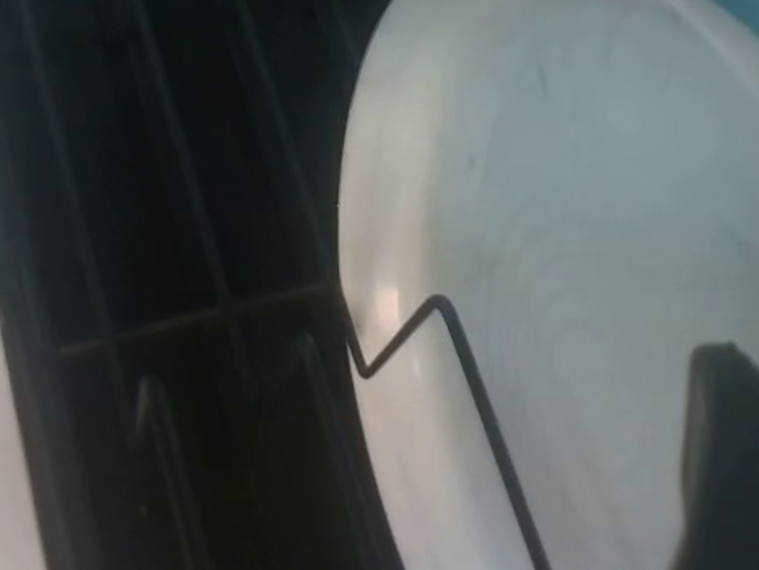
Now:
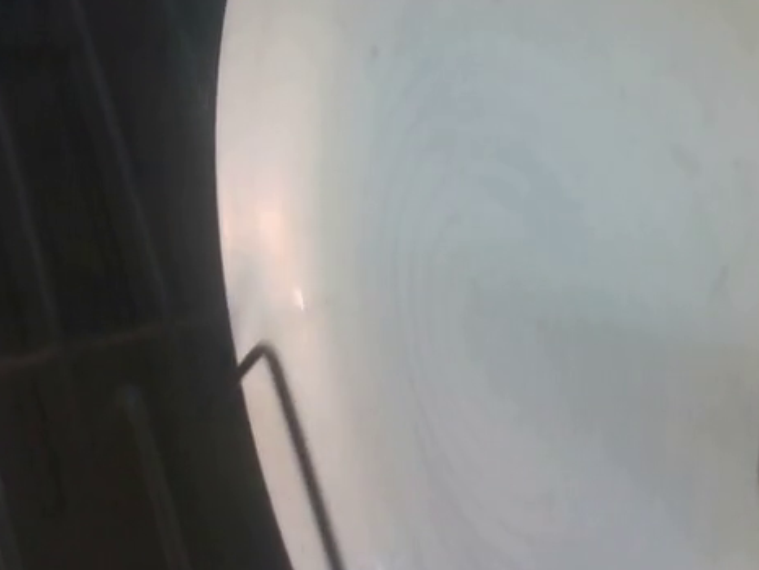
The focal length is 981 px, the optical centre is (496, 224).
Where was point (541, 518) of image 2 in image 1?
hidden
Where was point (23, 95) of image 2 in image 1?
[180, 56]
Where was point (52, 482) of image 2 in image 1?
[221, 444]
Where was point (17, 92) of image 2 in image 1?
[173, 53]
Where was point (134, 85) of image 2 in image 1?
[286, 43]
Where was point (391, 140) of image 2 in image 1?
[571, 74]
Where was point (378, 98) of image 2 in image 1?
[556, 27]
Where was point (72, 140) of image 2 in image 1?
[228, 101]
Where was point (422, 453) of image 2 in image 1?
[608, 416]
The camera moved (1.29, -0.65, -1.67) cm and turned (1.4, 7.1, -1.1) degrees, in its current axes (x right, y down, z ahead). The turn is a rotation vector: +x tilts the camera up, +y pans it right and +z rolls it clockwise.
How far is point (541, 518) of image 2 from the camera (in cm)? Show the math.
Same point in image 1: hidden, so can't triangulate
Estimated depth ≈ 19.0 cm
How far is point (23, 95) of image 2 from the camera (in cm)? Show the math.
Same point in image 1: (180, 56)
Lens distortion: small
Without the rotation = (180, 56) rotated by (-1.4, -7.1, 1.1) degrees = (44, 65)
Parallax in y = 65 - 95 = -30 px
Pixels from centre = 65 - 224 = -159 px
Depth = (focal length * move down - pixels from centre * move ahead) / parallax = (981 * (-0.65) - (-159) * (-1.67)) / (-30) = (-637.65 - 265.53) / (-30) = -903.18 / (-30) = 30.1 cm
